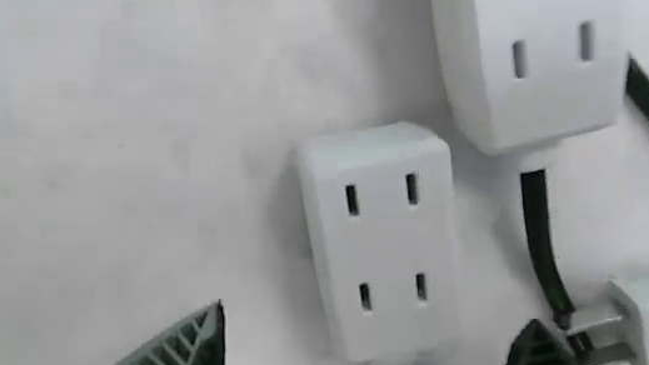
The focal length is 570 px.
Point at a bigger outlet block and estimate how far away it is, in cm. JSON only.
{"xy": [520, 20], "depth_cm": 10.0}
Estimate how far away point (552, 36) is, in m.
0.10
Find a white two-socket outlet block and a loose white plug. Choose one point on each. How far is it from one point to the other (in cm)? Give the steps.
White two-socket outlet block: at (384, 244), depth: about 11.5 cm
Loose white plug: at (625, 326), depth: about 12.2 cm
Offset across the image: about 5.6 cm
Depth offset = 12.2 - 11.5 = 0.7 cm
Distance = sqrt(offset across the image^2 + depth offset^2) = sqrt(5.6^2 + 0.7^2) = 5.6 cm
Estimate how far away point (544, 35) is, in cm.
10.1
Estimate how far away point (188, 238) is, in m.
0.12
